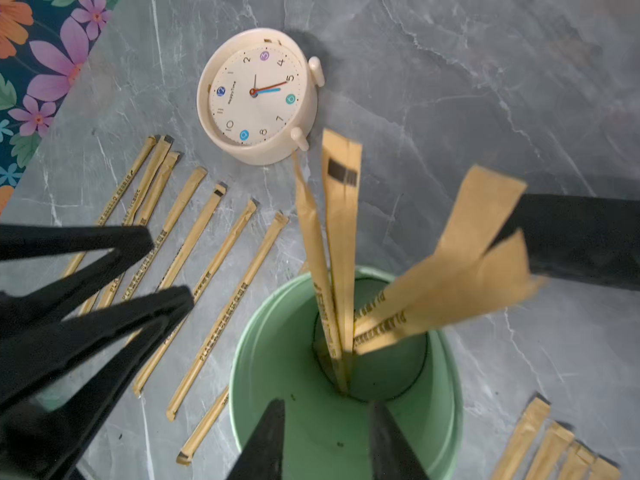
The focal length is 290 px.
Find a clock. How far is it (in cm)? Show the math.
Pixel: (260, 81)
Opposite edges: (199, 82), (316, 110)
Size in pixels = √((316 − 199)² + (110 − 82)²) = 120 px
Physical size ≈ 12.9 cm
Depth = focal length × physical size ÷ size in pixels = 290 × 12.9 ÷ 120 = 31.2 cm
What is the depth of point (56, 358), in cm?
8.6
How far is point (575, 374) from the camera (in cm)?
23.1
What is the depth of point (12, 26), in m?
0.387
